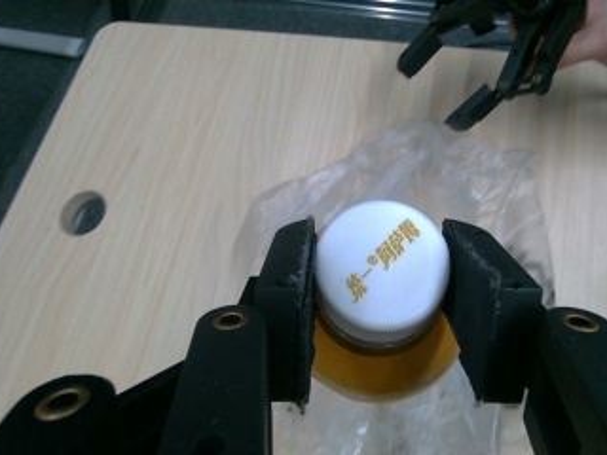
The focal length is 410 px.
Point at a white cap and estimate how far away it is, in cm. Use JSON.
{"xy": [380, 251], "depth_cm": 9.1}
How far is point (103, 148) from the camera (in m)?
0.446
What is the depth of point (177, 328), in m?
0.369
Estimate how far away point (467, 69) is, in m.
0.436
